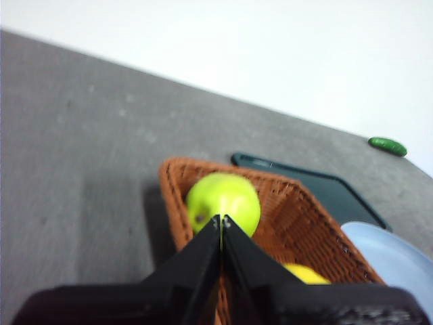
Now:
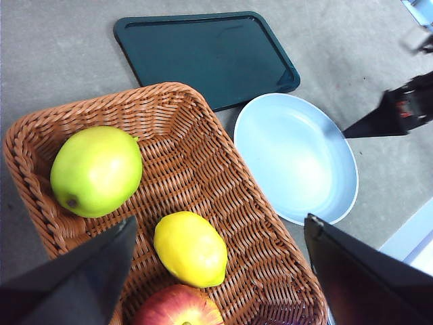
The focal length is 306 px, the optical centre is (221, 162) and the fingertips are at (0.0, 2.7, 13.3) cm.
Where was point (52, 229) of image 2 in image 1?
[185, 222]
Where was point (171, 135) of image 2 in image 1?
[274, 226]
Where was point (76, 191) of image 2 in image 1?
[209, 203]
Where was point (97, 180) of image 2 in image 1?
[226, 203]
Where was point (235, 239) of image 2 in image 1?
out of view
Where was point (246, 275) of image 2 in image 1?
out of view
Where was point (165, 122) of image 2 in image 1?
[270, 212]
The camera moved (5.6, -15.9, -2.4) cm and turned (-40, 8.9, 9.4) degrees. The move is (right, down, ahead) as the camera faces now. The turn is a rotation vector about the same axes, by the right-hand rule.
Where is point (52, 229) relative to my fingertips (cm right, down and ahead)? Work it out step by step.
Match in image 1: (185, 222)
Lens distortion: small
Corrected for the turn = (185, 222) rotated by (40, -8.9, -9.4) degrees = (119, 3)
Parallax in y = 3 − 229 = -226 px
Pixels from centre = 3 − 162 = -159 px
Depth = (focal length × move down − pixels from centre × move ahead) ÷ parallax = (306 × (-15.9) − (-159) × (-2.4)) ÷ (-226) = (-4865.4 − 381.6) ÷ (-226) = -5247 ÷ (-226) = 23.2 cm
Right of the camera = (x − centre x) × depth ÷ focal length = (52 − 221) × 23.2 ÷ 306 = -12.8 cm
Down from the camera = (y − centre y) × depth ÷ focal length = (229 − 162) × 23.2 ÷ 306 = 5.1 cm
From the fingertips = (right, down, depth) − fingertips = (-12.8, 5.1, 23.2) − (0.0, 2.7, 13.3) = (-12.8, 2.4, 9.9) cm
Between the fingers? no
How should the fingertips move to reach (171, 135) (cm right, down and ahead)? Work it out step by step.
Match in image 1: (274, 226)
Lens distortion: small
Corrected for the turn = (274, 226) rotated by (40, -8.9, -9.4) degrees = (219, -8)
Parallax in y = -8 − 135 = -143 px
Pixels from centre = -8 − 162 = -170 px
Depth = (focal length × move down − pixels from centre × move ahead) ÷ parallax = (306 × (-15.9) − (-170) × (-2.4)) ÷ (-143) = (-4865.4 − 408) ÷ (-143) = -5273.4 ÷ (-143) = 36.9 cm
Right of the camera = (x − centre x) × depth ÷ focal length = (171 − 221) × 36.9 ÷ 306 = -6.0 cm
Down from the camera = (y − centre y) × depth ÷ focal length = (135 − 162) × 36.9 ÷ 306 = -3.3 cm
From the fingertips = (right, down, depth) − fingertips = (-6.0, -3.3, 36.9) − (0.0, 2.7, 13.3) = (-6.0, -6.0, 23.6) cm
Between the fingers? no
